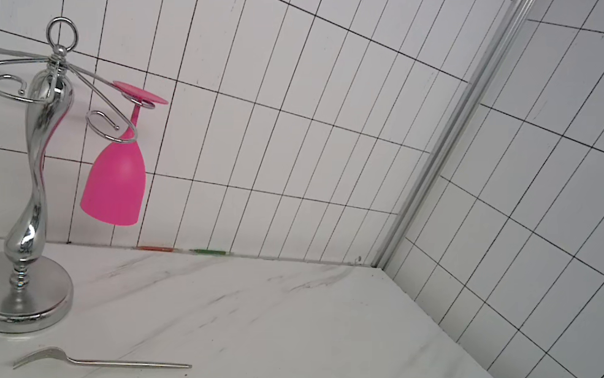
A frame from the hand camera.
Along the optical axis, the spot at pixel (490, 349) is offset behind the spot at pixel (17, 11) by 42.9 cm.
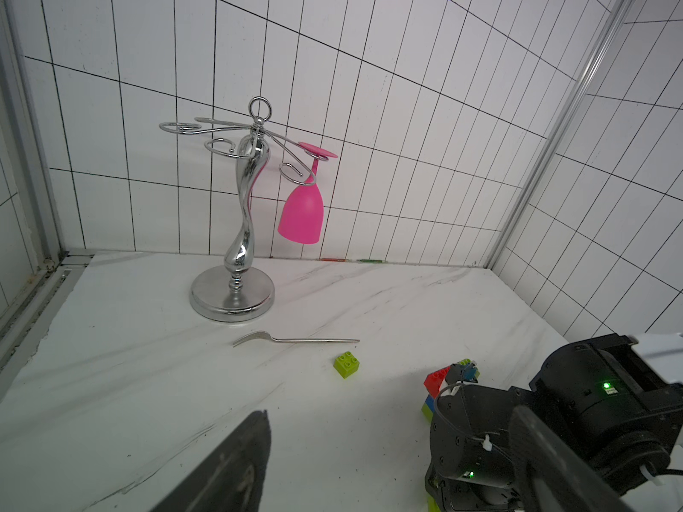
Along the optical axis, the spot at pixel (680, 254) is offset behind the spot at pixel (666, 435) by 40.0 cm.
